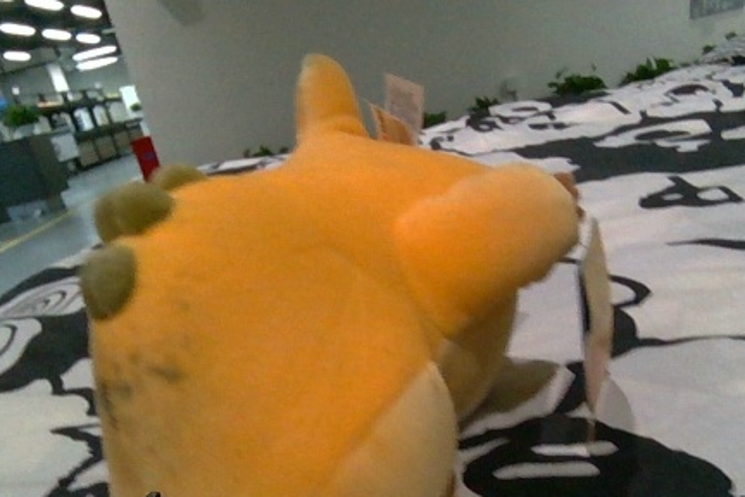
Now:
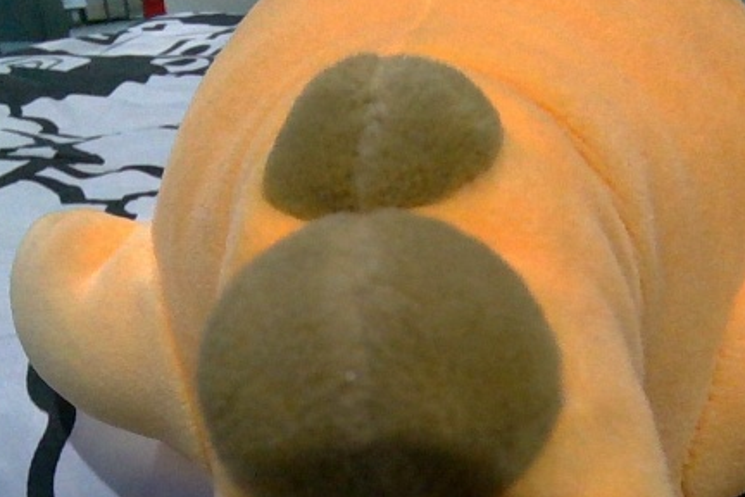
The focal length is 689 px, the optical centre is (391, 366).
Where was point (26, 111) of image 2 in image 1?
[67, 382]
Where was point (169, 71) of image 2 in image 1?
hidden
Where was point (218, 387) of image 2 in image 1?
moved
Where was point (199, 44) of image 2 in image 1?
hidden
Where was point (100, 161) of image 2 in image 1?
hidden
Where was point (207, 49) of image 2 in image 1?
hidden
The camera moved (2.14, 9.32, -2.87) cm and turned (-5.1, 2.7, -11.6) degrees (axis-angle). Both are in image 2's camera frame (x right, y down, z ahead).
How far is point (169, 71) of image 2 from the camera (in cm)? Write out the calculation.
Same point in image 1: hidden, so can't triangulate
Estimated depth ≈ 62.6 cm
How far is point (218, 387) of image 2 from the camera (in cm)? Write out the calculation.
Same point in image 1: it moved, so can't triangulate
Estimated depth ≈ 6.8 cm
